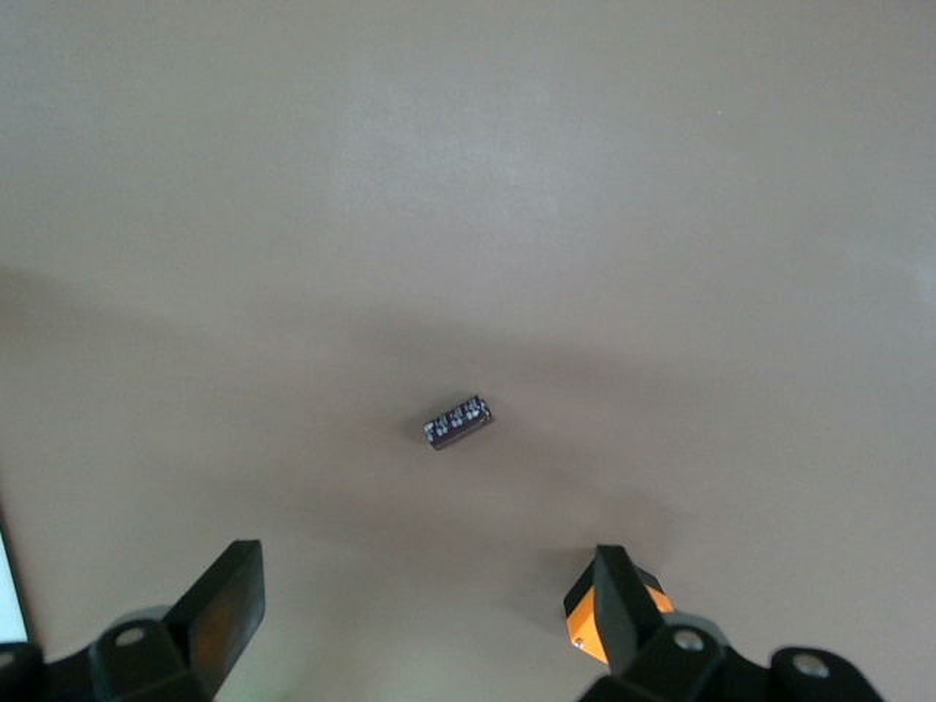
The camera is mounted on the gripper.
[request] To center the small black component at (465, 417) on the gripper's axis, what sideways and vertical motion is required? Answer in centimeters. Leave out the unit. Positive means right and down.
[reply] [0.9, 4.4]
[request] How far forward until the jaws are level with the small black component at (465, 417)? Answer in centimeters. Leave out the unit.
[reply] 36.9
